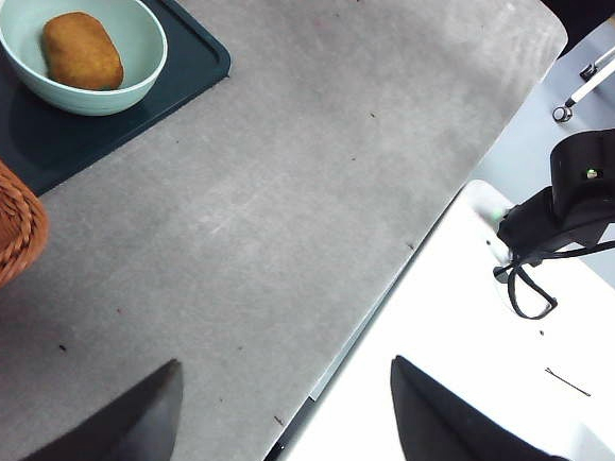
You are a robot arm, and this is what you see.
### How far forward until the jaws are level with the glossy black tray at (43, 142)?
roughly 27.9 centimeters

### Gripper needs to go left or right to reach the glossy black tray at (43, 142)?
left

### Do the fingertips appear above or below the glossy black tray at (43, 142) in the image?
below

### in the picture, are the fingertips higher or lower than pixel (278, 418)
higher

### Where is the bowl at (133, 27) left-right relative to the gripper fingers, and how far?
left: 13.3 centimeters

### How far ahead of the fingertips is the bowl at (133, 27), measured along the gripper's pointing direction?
roughly 34.9 centimeters

